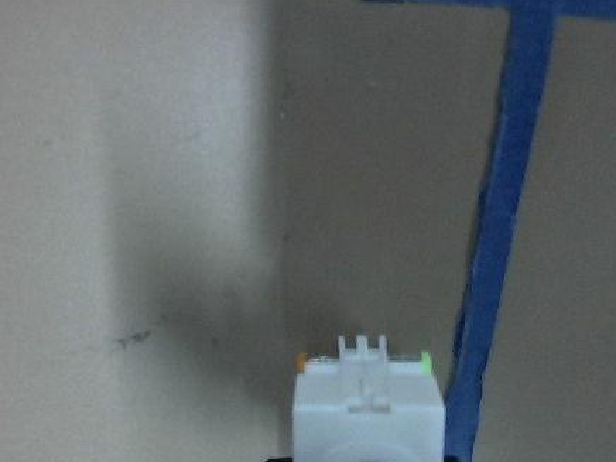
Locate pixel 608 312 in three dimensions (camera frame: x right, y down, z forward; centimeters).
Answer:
(7.2, 2.0, 15.6)

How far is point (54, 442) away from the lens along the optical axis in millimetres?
174

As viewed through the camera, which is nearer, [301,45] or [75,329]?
[301,45]

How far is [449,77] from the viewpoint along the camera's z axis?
142 millimetres

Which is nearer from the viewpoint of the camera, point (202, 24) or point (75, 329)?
point (202, 24)

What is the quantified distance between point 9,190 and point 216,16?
64 millimetres

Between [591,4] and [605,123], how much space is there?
0.025m

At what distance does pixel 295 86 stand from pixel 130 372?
0.083 metres

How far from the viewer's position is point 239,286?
0.159 m

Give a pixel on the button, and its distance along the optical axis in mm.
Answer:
(368, 410), 129 mm

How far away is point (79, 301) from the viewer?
0.162 m

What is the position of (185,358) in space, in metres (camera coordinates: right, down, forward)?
(-0.031, 0.032, 0.165)

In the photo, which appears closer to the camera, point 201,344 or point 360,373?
point 360,373

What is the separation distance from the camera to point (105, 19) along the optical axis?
0.467 ft

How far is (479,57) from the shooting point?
141 mm

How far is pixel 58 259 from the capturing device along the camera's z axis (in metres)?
0.159

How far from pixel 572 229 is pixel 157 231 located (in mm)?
97

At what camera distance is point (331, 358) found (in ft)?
0.494
